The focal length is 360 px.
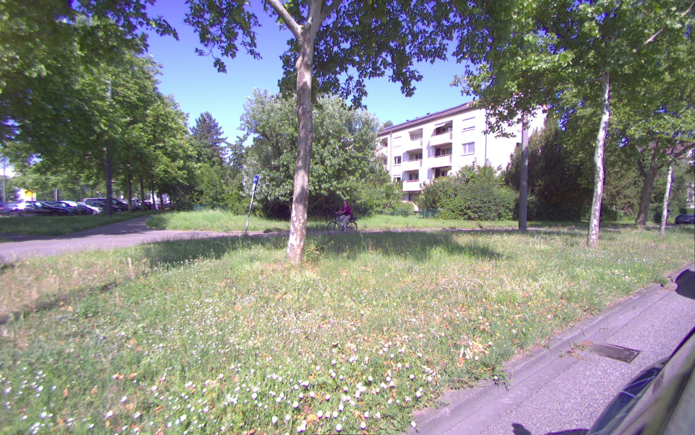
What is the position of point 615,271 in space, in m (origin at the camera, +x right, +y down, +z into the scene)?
(5.54, 1.14, 7.29)

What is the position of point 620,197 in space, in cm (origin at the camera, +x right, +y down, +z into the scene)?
(3030, -170, 3924)

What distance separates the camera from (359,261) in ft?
28.3

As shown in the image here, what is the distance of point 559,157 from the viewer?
34627 mm

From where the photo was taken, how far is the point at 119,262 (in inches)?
325

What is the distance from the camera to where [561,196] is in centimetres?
3523

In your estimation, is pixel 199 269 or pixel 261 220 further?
pixel 261 220

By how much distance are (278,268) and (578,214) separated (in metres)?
41.6

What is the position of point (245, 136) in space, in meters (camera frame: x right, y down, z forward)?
(-7.96, -6.05, 29.55)

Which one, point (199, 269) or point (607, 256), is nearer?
point (199, 269)

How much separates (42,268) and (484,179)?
3223cm

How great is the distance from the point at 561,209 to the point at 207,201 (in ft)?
116

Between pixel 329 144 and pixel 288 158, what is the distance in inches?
120

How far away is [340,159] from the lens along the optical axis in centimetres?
2368

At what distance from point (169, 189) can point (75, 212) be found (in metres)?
8.83

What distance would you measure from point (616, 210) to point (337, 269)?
47689 millimetres

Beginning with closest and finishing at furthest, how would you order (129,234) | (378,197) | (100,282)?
(100,282) < (129,234) < (378,197)

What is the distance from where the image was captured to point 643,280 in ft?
23.0

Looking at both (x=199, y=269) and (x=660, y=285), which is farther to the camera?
(x=660, y=285)

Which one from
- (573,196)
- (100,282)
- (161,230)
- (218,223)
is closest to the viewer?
(100,282)

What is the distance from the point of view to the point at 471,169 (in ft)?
121

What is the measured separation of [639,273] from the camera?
7.52 meters

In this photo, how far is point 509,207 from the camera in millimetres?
32768
